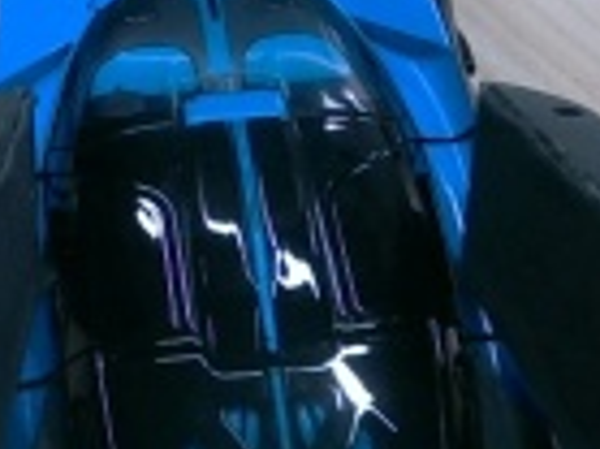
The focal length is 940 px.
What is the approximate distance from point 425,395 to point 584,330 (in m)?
0.014

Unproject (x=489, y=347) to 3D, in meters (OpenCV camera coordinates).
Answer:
(0.017, 0.011, 0.092)

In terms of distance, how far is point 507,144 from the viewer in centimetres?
8.8

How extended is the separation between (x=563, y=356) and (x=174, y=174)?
0.120 feet

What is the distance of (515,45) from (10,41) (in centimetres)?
8.5

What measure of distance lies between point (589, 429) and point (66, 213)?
0.161 feet

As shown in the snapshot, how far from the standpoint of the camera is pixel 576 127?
87 mm

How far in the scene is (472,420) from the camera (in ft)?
0.282

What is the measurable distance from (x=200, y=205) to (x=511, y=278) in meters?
0.029

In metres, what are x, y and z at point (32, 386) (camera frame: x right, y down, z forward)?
(-0.025, 0.015, 0.086)

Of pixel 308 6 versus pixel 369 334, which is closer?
pixel 369 334

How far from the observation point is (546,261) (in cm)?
8.3

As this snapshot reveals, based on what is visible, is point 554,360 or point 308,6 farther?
point 308,6

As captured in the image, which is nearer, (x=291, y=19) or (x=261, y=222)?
(x=261, y=222)

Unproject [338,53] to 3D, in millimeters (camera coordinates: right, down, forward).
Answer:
(4, -19, 103)

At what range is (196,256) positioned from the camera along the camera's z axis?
0.084m

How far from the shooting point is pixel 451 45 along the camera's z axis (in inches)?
4.23

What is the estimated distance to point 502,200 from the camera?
0.294 feet

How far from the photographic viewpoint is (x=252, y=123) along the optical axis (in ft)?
0.293

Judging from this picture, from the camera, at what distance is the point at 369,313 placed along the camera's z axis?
8.4cm
